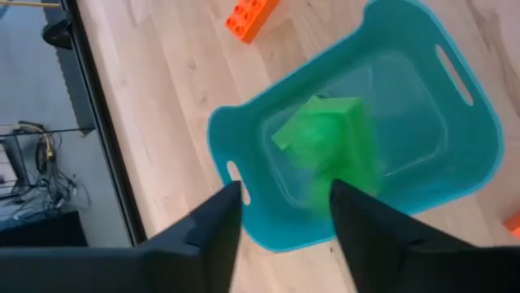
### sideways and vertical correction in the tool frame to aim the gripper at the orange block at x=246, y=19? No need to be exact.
To line the gripper up with the orange block at x=246, y=19 in its own frame, it should move 3 cm left and 9 cm up.

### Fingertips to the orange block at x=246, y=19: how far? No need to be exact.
Distance from the claw tips to the orange block at x=246, y=19 is estimated at 24 cm.

